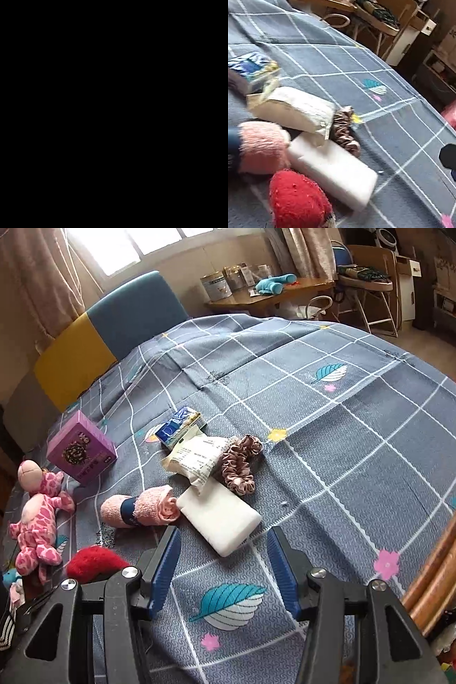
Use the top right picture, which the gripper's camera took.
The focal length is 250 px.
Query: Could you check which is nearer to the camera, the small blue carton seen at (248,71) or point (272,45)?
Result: small blue carton seen at (248,71)
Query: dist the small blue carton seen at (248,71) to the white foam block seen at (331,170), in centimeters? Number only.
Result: 16.2
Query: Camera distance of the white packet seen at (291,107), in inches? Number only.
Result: 10.0
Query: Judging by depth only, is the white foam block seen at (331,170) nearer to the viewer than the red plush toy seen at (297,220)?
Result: no
